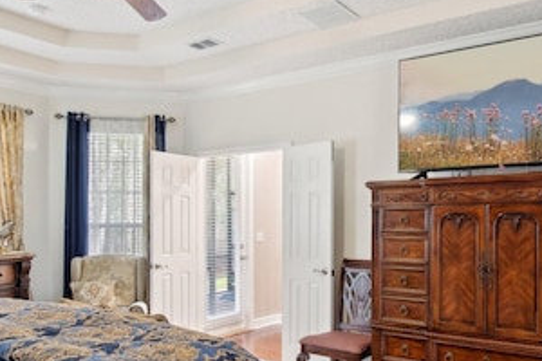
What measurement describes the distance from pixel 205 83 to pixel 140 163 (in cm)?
111

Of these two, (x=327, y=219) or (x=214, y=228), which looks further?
(x=214, y=228)

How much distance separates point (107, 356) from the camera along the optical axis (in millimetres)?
1518

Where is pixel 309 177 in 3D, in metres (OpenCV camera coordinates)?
(0.37, -0.01, 4.84)

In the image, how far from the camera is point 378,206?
12.7 ft

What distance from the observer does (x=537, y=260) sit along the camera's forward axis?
312 centimetres

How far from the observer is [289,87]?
5265mm

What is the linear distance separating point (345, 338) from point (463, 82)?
2.18m

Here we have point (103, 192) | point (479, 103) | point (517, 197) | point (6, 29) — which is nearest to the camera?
point (517, 197)

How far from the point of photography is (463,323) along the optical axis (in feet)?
11.0

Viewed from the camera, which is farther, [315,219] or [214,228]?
[214,228]

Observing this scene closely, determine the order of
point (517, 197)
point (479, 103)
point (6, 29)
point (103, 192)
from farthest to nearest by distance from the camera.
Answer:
point (103, 192)
point (6, 29)
point (479, 103)
point (517, 197)

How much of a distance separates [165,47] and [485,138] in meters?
2.88

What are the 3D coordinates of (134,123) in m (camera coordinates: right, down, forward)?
(-1.45, -0.59, 5.85)

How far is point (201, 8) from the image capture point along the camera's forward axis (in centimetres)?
441

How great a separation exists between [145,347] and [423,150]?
303 cm

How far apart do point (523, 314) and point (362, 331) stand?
1.46 metres

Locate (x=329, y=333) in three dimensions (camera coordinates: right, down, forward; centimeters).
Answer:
(50, 129, 431)

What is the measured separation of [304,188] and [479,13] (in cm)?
206

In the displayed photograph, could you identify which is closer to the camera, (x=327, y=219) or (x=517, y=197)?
(x=517, y=197)

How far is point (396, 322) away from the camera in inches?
145

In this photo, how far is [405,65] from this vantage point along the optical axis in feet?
13.8

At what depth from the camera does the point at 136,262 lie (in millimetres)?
5275
